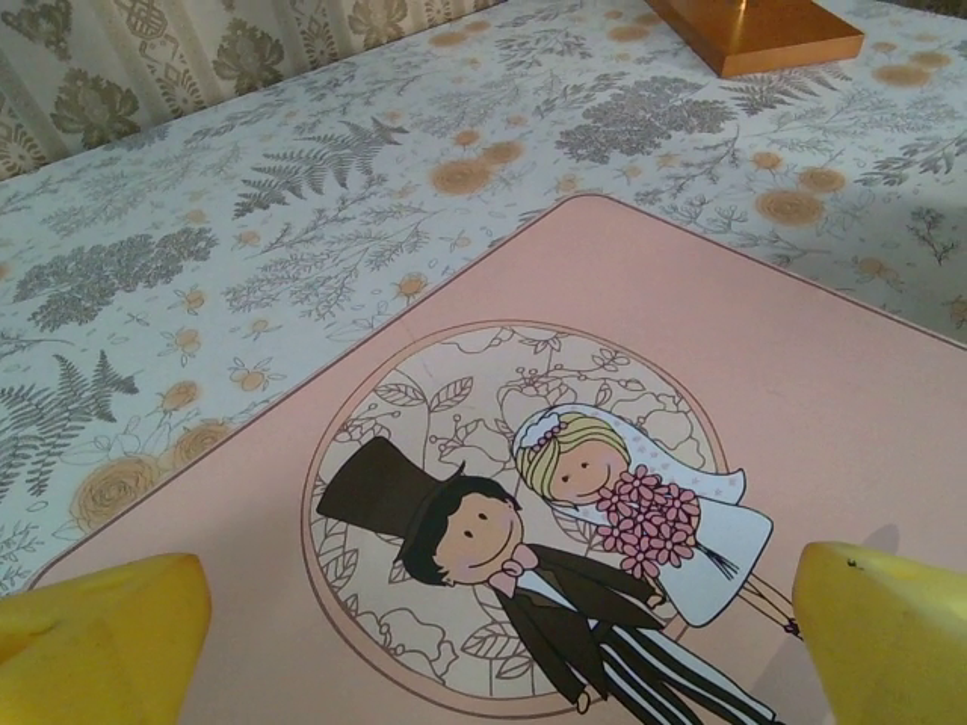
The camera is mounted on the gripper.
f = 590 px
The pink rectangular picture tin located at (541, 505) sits 2.5 in from the gripper's fingertips.
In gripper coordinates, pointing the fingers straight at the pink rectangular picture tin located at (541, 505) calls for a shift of 0.5 in right and 1.2 in down.
